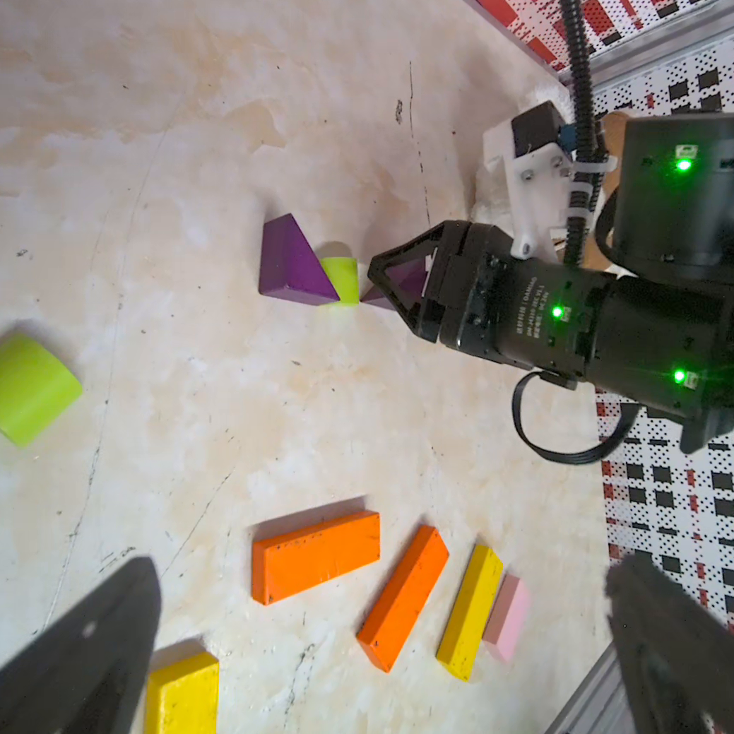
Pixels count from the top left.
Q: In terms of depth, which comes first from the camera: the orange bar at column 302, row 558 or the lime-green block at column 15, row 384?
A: lime-green block
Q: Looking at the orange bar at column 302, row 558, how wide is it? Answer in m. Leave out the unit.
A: 0.033
